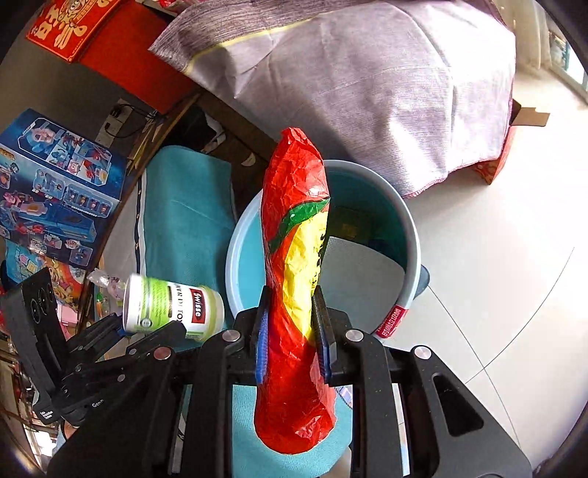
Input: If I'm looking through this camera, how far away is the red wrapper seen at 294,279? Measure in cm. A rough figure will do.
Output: Roughly 10cm
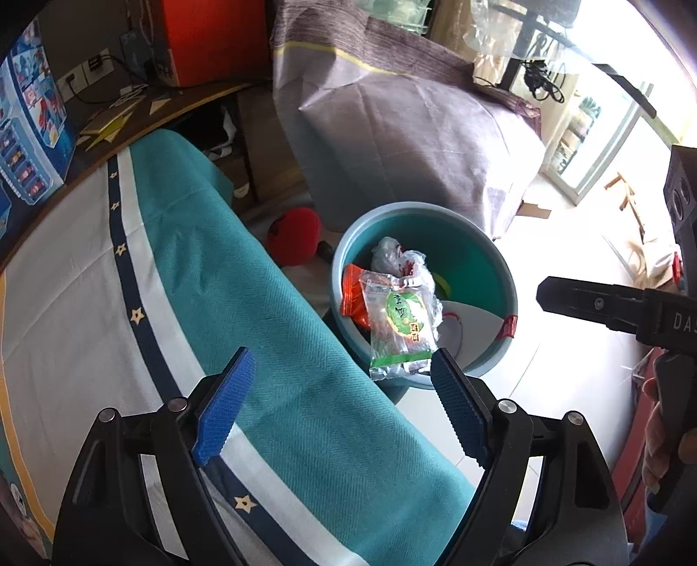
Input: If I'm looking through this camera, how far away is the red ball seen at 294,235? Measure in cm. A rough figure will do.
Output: Roughly 69cm
